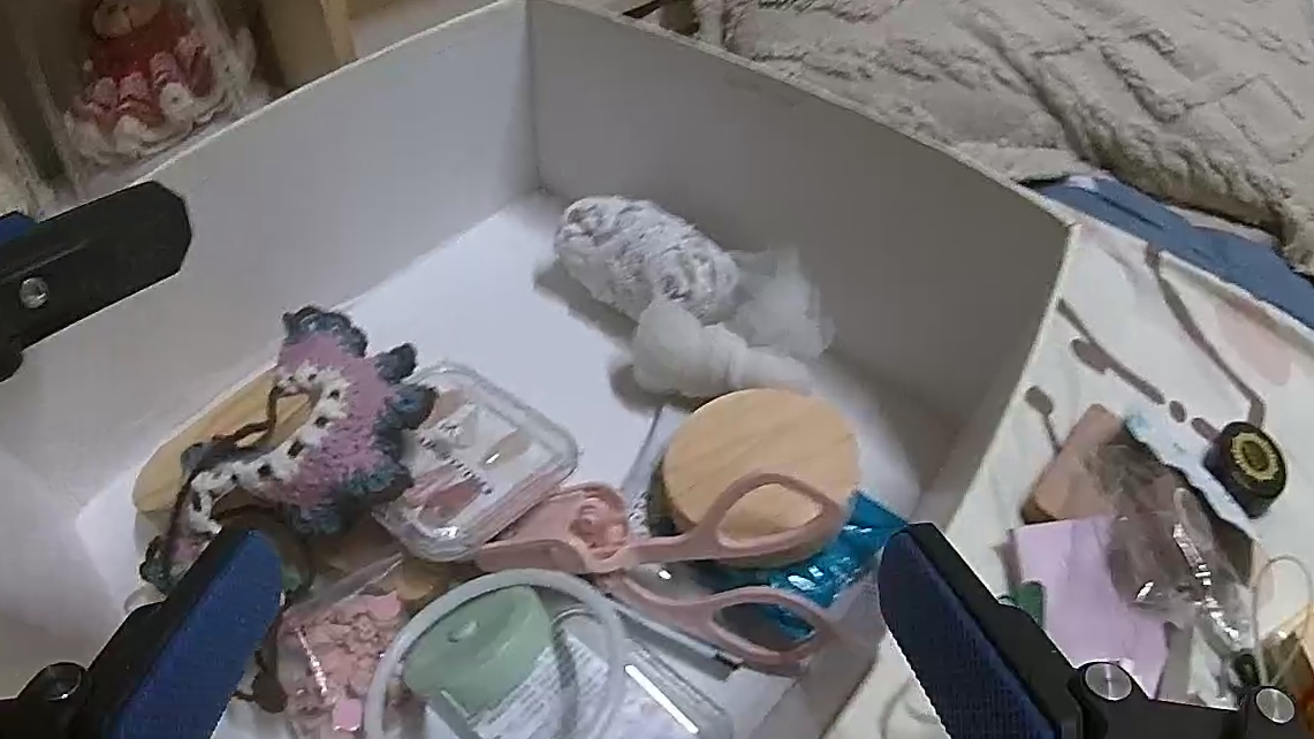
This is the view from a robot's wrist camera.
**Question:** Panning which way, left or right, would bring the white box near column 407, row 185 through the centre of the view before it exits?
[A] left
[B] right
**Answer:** [A] left

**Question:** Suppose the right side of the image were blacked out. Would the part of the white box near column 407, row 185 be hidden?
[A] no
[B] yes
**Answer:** [A] no

